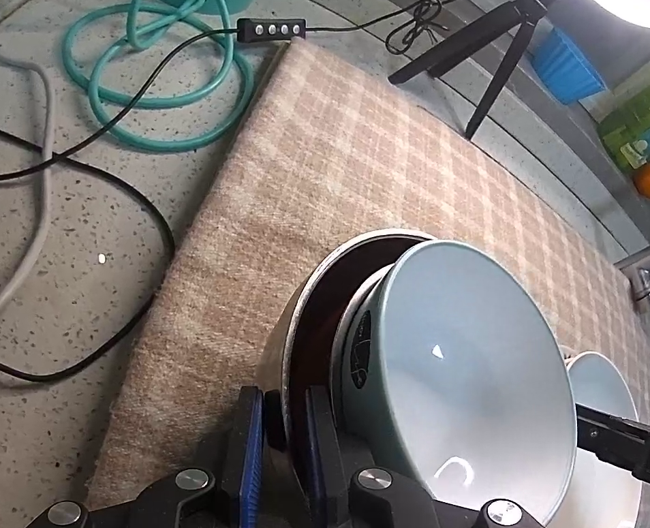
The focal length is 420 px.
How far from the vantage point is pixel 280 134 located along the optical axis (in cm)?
25.2

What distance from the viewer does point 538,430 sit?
0.463 feet

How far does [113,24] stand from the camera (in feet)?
0.88

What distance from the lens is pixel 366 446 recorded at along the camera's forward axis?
92 mm

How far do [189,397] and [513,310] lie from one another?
0.14 meters

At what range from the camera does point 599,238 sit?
595 millimetres

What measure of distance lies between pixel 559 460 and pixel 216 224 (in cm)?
18.9

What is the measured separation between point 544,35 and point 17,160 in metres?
0.67

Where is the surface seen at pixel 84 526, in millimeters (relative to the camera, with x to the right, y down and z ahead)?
(-43, 47, 55)

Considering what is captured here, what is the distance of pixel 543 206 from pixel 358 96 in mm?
256

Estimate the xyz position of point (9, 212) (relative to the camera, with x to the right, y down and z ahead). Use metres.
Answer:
(-0.170, -0.031, 0.181)

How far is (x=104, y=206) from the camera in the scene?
21.2 centimetres

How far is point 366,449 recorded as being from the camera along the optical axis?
0.09 metres

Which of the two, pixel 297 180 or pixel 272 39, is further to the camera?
pixel 272 39

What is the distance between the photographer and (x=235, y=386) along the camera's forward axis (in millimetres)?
182

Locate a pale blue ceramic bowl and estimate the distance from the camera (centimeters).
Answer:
(473, 376), 15.2 centimeters

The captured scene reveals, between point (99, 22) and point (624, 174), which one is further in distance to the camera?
point (624, 174)
